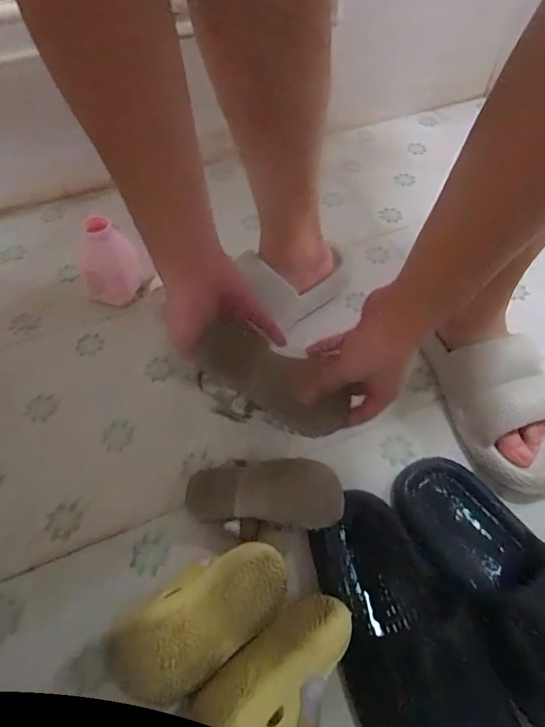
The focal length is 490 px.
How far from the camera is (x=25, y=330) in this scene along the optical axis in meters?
0.657

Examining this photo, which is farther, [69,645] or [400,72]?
[400,72]

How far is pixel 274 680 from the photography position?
381 millimetres

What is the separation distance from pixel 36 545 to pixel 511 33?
96.6 cm

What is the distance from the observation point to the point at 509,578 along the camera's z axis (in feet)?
1.578

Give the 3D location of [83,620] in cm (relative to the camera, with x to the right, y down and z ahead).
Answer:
(-17.9, 24.3, 46.5)

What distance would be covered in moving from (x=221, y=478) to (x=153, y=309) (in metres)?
0.274

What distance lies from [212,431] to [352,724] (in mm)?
316

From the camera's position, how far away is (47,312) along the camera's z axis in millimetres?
667

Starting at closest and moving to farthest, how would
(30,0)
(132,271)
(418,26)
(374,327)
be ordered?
(30,0), (374,327), (132,271), (418,26)

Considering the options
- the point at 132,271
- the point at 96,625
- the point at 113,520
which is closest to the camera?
the point at 96,625

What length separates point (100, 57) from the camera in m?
0.321

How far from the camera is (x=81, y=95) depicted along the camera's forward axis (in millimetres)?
328

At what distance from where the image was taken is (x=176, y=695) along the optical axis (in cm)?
39.8

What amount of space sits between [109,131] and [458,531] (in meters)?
0.487

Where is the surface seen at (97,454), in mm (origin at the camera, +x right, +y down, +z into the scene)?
(-202, 105, 564)

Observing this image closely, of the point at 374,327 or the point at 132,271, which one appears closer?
the point at 374,327

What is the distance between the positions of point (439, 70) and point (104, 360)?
2.330 feet

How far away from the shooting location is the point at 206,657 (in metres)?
0.414

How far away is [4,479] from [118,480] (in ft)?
0.418

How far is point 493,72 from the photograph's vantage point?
78.5 centimetres

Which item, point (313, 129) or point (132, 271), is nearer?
point (313, 129)

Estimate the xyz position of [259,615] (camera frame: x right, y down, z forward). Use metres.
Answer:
(-0.011, 0.222, 0.432)
